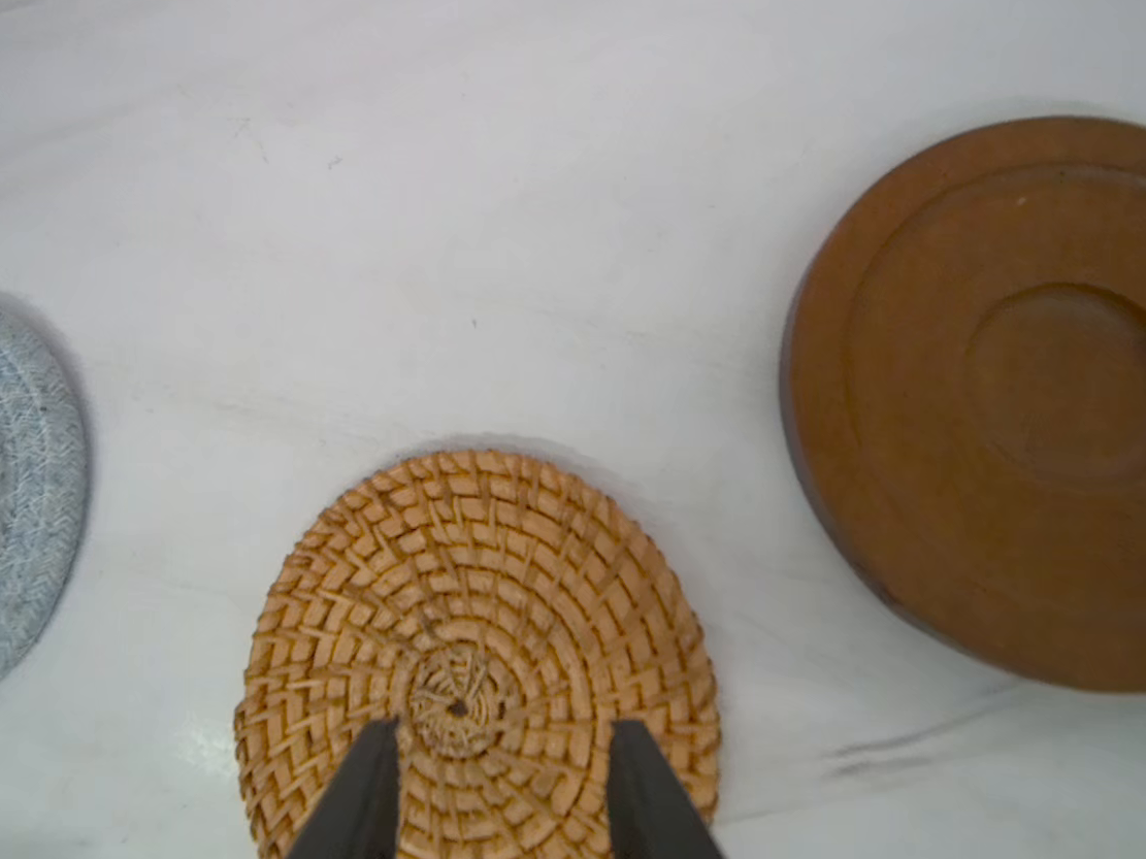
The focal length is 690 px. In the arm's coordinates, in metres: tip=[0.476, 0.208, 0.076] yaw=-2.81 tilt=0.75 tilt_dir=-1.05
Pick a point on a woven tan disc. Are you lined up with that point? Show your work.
Woven tan disc: pixel (477, 730)
Going straight down, the gripper lands at: (549, 708)
Offset right in the image ~ -0.016 m
Offset up in the image ~ -0.004 m
Image right, in the arm's axes = (cos(yaw), sin(yaw)) = (cos(-2.81), sin(-2.81)) = (-0.946, -0.326)
Image up, in the arm's axes = (-sin(yaw), cos(yaw)) = (0.326, -0.946)
Move = offset right * image right + offset up * image up = -0.016 * (-0.946, -0.326) + (-0.004) * (0.326, -0.946) = (0.014, 0.009) m
Target = tip + move = (0.476, 0.208) + (0.014, 0.009) = (0.490, 0.217) m
Distance to move = sqrt(0.014**2 + 0.009**2) = 0.017 m
Lined up (within 0.02 m)? 0.017 < 0.02, so yes
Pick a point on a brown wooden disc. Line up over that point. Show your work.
Brown wooden disc: pixel (1101, 402)
Going straight down, the gripper lands at: (549, 708)
Offset right in the image ~ 0.114 m
Offset up in the image ~ 0.059 m
Image right, in the arm's axes = (cos(yaw), sin(yaw)) = (cos(-2.81), sin(-2.81)) = (-0.946, -0.326)
Image up, in the arm's axes = (-sin(yaw), cos(yaw)) = (0.326, -0.946)
Move = offset right * image right + offset up * image up = 0.114 * (-0.946, -0.326) + 0.059 * (0.326, -0.946) = (-0.089, -0.093) m
Target = tip + move = (0.476, 0.208) + (-0.089, -0.093) = (0.387, 0.115) m
Distance to move = sqrt((-0.089)**2 + (-0.093)**2) = 0.129 m
Lined up before moving (within 0.02 m)? 0.129 >= 0.02, so no
